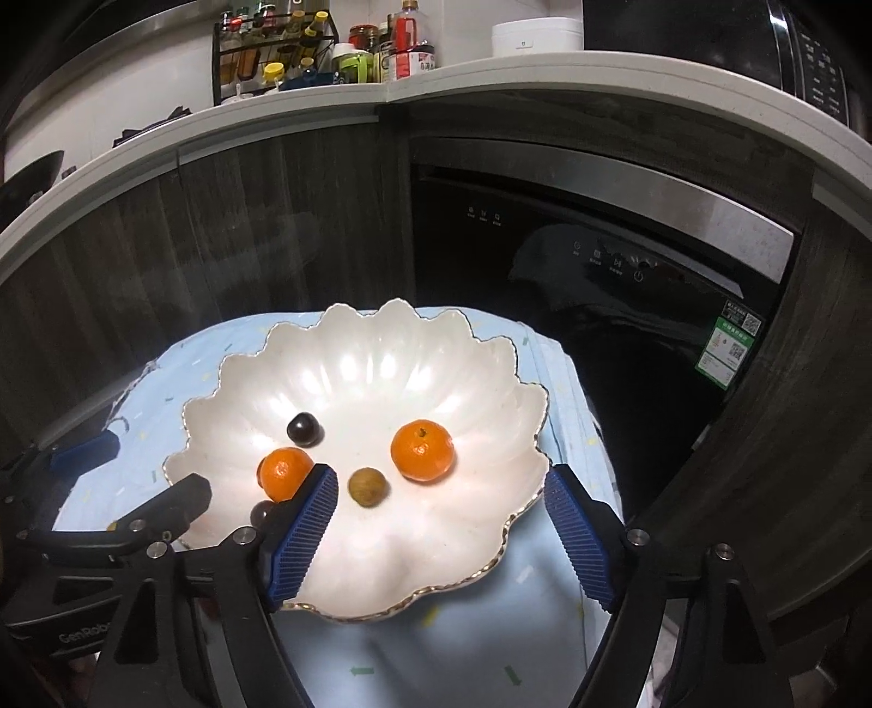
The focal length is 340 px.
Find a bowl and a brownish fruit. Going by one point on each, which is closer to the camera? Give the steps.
Bowl: pixel (381, 371), depth ≈ 31.9 cm
Brownish fruit: pixel (368, 486), depth ≈ 21.6 cm
Depths: 21.6 < 31.9
Answer: brownish fruit
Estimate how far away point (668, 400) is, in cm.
31.7
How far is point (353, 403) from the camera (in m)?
0.309
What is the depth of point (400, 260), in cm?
68.1
